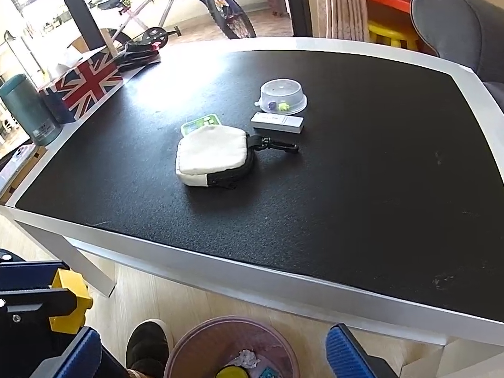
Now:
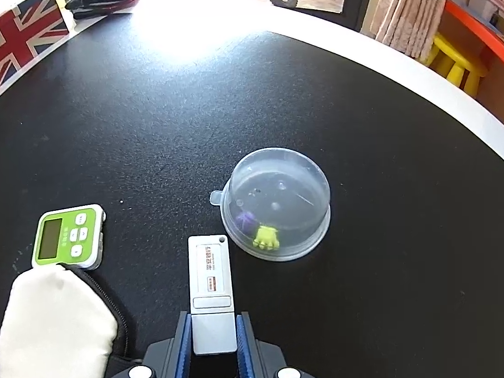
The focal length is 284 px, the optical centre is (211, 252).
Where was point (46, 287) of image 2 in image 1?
[204, 131]
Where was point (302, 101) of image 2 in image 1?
[285, 70]
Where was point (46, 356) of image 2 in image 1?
[213, 148]
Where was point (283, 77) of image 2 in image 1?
[272, 65]
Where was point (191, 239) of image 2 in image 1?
[262, 109]
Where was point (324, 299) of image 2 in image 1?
[323, 115]
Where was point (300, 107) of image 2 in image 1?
[285, 72]
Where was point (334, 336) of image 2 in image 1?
[334, 122]
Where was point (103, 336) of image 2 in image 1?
[241, 133]
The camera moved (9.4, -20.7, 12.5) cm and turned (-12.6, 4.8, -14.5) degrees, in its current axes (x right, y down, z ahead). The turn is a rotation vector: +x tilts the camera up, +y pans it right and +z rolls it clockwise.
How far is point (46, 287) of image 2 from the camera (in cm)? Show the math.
In image 1: (204, 131)
Lens distortion: too large to triangulate
Depth ≈ 12.6 cm
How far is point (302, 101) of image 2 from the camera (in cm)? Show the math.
In image 1: (285, 70)
Lens distortion: too large to triangulate
Depth ≈ 18.5 cm
